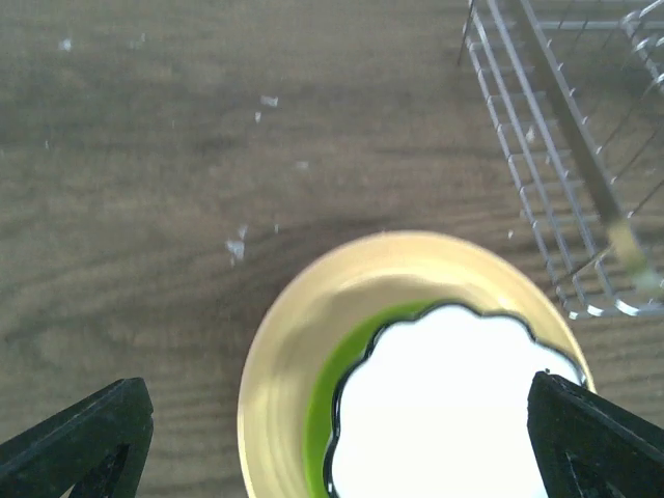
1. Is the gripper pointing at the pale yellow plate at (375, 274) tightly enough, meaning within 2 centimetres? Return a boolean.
False
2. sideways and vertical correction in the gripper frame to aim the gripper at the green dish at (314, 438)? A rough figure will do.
Left by 1 centimetre and down by 10 centimetres.
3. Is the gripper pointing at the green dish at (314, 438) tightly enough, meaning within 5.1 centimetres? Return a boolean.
False
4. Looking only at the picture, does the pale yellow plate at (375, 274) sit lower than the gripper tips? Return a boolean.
False.
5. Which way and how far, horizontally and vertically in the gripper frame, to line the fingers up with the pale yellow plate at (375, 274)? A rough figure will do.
Right by 2 centimetres and down by 4 centimetres.
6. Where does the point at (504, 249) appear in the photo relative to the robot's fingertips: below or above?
The point at (504, 249) appears above the robot's fingertips in the photo.
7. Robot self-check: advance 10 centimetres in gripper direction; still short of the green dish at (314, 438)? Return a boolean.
False
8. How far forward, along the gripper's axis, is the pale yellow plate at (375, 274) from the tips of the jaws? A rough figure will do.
15 centimetres.
